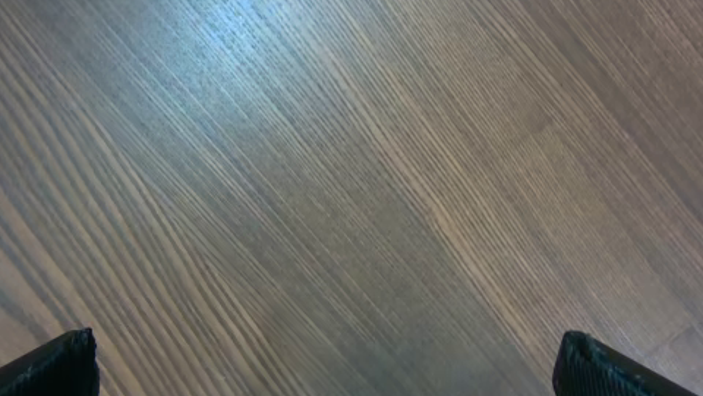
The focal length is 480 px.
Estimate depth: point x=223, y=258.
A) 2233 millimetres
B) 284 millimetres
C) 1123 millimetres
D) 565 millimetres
B
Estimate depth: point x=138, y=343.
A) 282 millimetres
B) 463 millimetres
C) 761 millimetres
A
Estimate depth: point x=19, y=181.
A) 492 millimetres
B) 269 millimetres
B
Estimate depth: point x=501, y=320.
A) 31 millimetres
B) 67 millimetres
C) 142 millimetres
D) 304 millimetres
D
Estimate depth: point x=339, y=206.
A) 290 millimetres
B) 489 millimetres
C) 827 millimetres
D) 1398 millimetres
A
